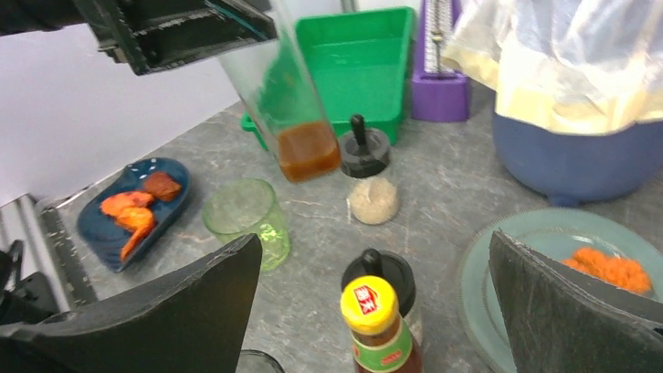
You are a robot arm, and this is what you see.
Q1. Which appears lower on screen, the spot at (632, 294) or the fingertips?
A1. In the photo, the spot at (632, 294) appears lower than the fingertips.

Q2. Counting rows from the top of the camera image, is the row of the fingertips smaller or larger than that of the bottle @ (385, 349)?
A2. The row number is smaller for the fingertips.

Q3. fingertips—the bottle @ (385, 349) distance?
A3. 12.5 cm away.

